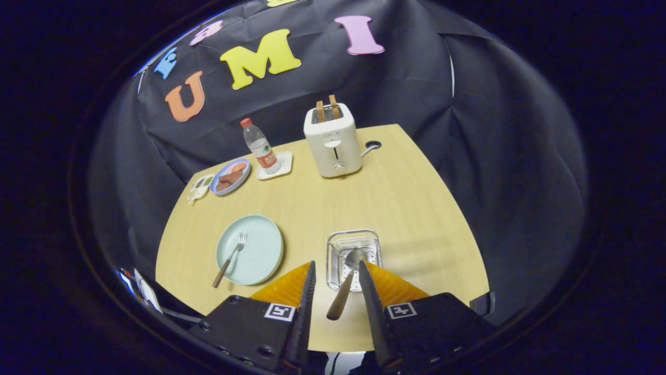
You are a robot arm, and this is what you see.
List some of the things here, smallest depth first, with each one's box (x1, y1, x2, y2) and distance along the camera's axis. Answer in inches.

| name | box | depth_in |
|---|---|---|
| spoon with wooden handle | [327, 249, 367, 320] | 10.2 |
| light green plate | [216, 215, 284, 285] | 12.7 |
| white toaster | [303, 101, 362, 178] | 14.2 |
| plastic water bottle | [240, 118, 281, 174] | 17.3 |
| plate of food | [209, 158, 251, 196] | 22.0 |
| white square coaster | [256, 151, 293, 180] | 23.2 |

